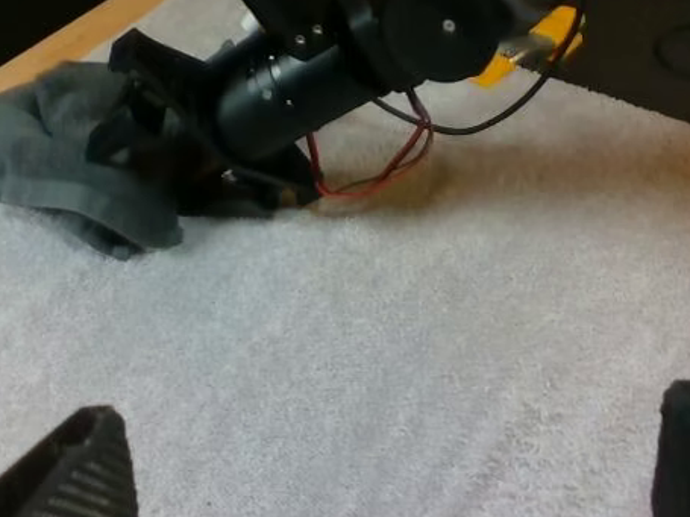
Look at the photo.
Could you tell me how far apart the spot at (398, 11) and the cloth near (17, 156) really are?
A. 0.788 m
B. 0.168 m
C. 0.281 m
D. 0.471 m
C
Calculate the distance from the spot at (393, 481) to the spot at (223, 182).
A. 0.106 m
B. 0.488 m
C. 0.227 m
C
What depth does the camera see the cloth near (17, 156) at?
A. 0.290 m
B. 2.283 m
C. 1.148 m
D. 0.577 m
D
depth of the spot at (135, 308)
A. 0.129 m
B. 1.023 m
C. 0.513 m
D. 0.257 m
C
The spot at (250, 402): more than 0.26 m from the lens or not?
A. Yes
B. No
A
Please report the distance between the lens and the spot at (275, 146).
A. 0.507 m
B. 1.025 m
A
Work out how far the spot at (398, 11) is from the camera's viewpoint.
A. 0.223 m
B. 0.419 m
C. 0.787 m
B
Depth to the spot at (523, 491), please.
A. 0.436 m
B. 0.632 m
A
